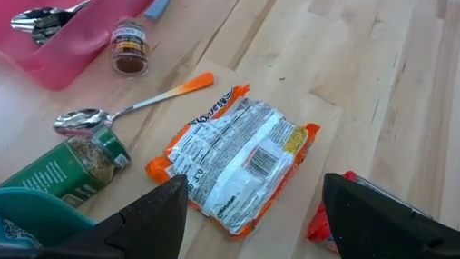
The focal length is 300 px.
Prompt: If the end effector travels 95 millimeters straight along where it's pointed, does it stop short of the noodle packet at (232, 154)? (yes/no)
Response: Yes

Prompt: Measure the sideways offset of the noodle packet at (232, 154) from the jaws. Use mm.
Response: 9 millimeters to the left

